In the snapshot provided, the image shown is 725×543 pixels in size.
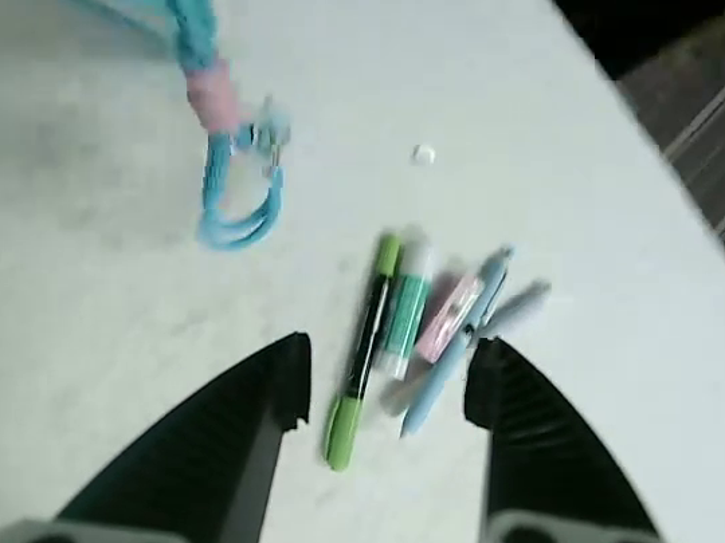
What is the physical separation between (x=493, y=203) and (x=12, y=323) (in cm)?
28.7

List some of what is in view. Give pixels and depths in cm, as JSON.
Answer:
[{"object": "stationery", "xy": [438, 321], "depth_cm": 36.7}, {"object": "green marker", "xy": [364, 334], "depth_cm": 34.3}, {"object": "table", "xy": [70, 288], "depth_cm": 29.7}]

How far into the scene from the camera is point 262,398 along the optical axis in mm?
114

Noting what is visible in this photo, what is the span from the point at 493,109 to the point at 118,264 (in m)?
0.26

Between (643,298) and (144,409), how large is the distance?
344mm

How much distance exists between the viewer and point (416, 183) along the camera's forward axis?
382 millimetres

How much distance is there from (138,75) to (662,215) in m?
0.38

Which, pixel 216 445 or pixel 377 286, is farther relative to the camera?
pixel 377 286

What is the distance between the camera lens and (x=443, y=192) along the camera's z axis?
38.9 cm

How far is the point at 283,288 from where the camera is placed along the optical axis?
34.0 centimetres

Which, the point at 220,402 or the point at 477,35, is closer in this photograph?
the point at 220,402

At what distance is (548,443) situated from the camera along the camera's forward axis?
0.323 feet

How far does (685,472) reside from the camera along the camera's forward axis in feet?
1.42

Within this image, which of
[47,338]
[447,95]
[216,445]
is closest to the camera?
[216,445]

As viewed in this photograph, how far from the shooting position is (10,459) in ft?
0.91

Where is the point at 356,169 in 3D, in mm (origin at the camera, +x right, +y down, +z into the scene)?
(-4, -62, 367)

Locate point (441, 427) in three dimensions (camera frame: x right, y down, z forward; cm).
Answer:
(4.7, 9.4, 36.6)

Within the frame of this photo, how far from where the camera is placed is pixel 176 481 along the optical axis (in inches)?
3.57
